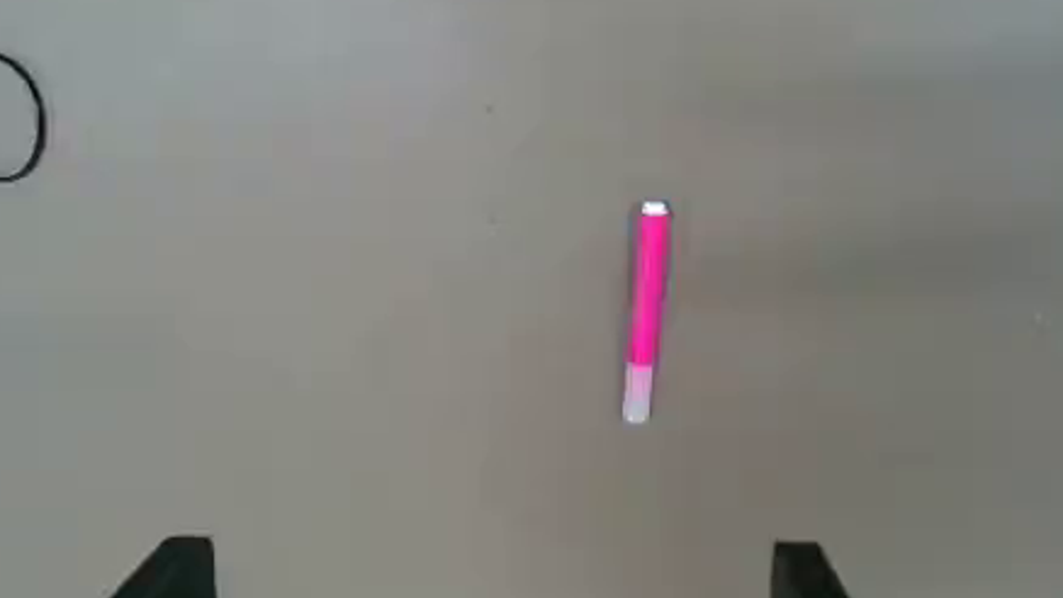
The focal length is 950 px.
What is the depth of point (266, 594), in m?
0.610
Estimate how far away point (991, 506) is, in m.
0.579
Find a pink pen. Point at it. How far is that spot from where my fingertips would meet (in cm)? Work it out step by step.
Where the fingertips would meet: pixel (499, 555), depth ≈ 15.6 cm
Pink pen: pixel (650, 271), depth ≈ 54.7 cm
Forward = object depth − fingertip depth = 54.7 − 15.6 = 39.1 cm
Right of the fingertips ≈ 6.7 cm
Down from the fingertips ≈ -3.8 cm
Total distance = √(forward² + right² + down²) = √(39.1² + 6.7² + (-3.8)²) = 39.9 cm
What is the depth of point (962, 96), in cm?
52.9
